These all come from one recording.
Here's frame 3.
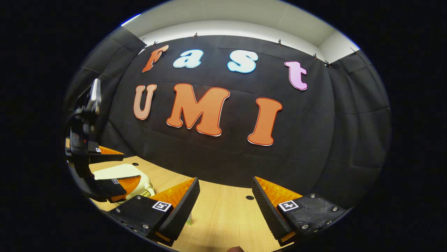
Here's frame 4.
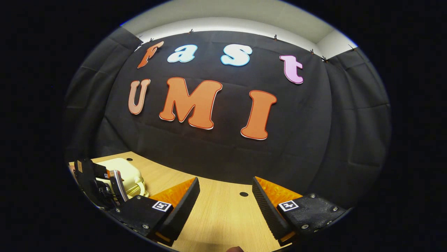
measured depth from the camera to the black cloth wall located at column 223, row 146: 659 millimeters
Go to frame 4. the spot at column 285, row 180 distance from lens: 663 millimeters
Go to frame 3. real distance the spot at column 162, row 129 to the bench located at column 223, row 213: 689 millimeters
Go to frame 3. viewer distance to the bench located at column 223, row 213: 387 millimeters
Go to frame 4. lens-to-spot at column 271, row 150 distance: 646 millimeters
